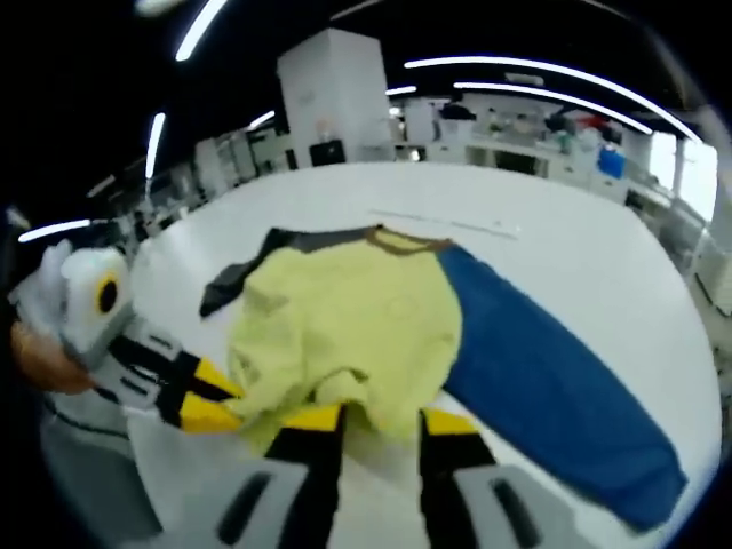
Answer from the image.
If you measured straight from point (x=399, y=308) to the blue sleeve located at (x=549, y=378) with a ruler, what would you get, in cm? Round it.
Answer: 16 cm
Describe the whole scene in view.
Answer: A yellow-green top with one blue sleeve and one dark sleeve lies on a white table, with yellow-tipped gripper jaws at its lower edge. Another gripper reaches in from the left. Behind the table is a cluttered indoor room with long strip lights on a dark ceiling.
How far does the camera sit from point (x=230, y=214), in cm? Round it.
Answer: 76 cm
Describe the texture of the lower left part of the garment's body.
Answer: Wrinkled and bunched up
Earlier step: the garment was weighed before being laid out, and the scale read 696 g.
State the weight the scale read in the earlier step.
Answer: 696 g
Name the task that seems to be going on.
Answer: Handling a garment, possibly folding it
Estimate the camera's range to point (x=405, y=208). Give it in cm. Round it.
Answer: 47 cm
